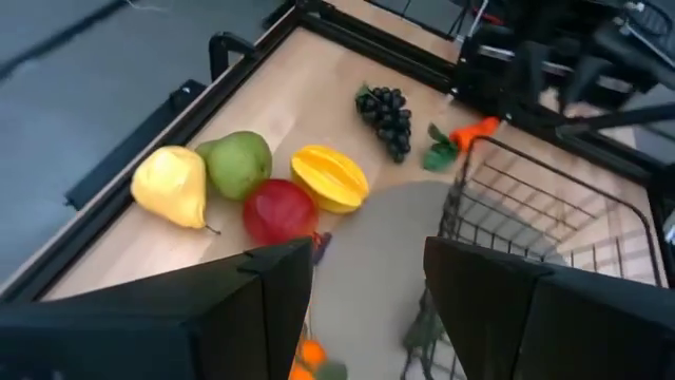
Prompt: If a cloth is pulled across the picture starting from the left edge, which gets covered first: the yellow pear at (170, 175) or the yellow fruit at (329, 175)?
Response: The yellow pear

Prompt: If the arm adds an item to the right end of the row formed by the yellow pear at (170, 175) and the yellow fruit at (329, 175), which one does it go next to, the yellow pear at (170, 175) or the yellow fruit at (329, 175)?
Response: The yellow fruit

